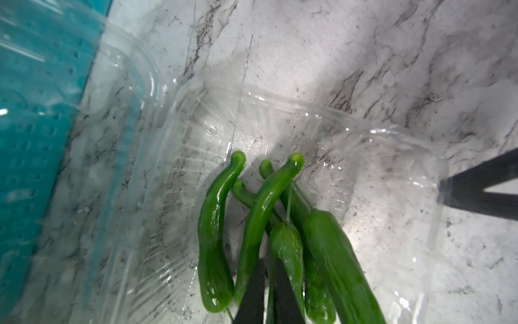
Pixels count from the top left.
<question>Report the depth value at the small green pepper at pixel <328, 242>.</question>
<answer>8.6 cm</answer>
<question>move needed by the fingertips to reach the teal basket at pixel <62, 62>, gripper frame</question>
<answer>left: 14.5 cm; up: 9.0 cm; forward: 8.4 cm</answer>
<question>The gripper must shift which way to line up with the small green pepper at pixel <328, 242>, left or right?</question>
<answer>right</answer>
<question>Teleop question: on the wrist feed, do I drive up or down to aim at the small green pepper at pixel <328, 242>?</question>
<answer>up</answer>
